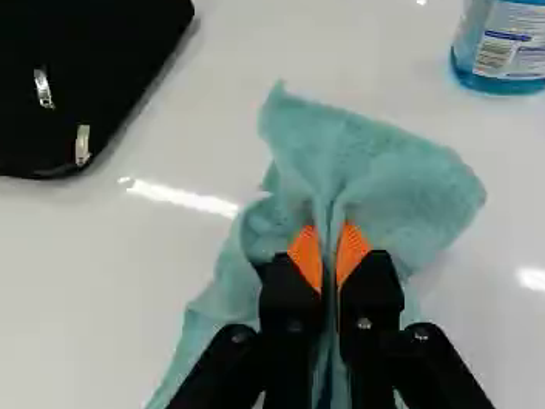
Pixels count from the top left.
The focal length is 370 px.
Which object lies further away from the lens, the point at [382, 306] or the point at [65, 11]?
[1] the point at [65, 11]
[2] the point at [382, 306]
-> 1
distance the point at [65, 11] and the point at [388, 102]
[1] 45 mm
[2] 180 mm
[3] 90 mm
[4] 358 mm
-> 4
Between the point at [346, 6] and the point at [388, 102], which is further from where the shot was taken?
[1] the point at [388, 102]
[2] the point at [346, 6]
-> 2
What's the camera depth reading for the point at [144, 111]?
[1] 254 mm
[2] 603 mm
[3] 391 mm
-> 3
